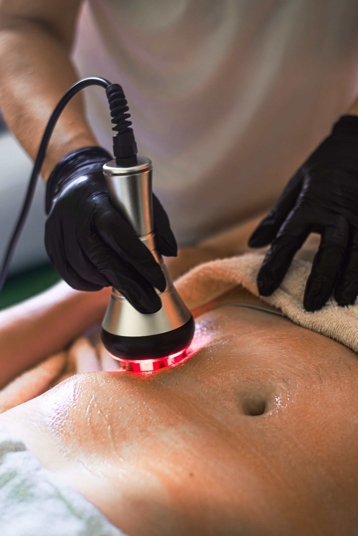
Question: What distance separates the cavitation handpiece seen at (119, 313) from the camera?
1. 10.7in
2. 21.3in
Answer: 2

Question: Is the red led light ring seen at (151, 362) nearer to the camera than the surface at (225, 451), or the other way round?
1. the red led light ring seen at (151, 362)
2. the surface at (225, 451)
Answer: 2

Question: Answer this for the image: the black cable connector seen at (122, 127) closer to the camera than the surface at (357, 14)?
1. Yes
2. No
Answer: 1

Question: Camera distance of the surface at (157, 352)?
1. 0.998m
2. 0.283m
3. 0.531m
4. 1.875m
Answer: 3

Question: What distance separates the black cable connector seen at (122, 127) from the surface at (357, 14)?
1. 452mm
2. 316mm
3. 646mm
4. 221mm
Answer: 1

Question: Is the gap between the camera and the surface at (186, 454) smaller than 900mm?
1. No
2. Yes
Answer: 2

